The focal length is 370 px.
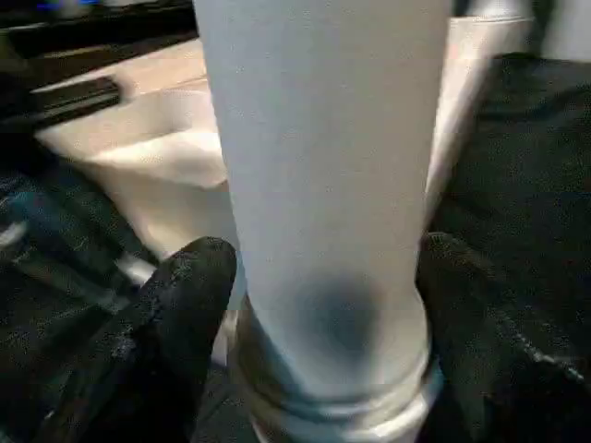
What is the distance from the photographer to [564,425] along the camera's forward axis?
5.1 centimetres

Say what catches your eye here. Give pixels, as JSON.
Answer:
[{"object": "leg", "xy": [323, 185]}]
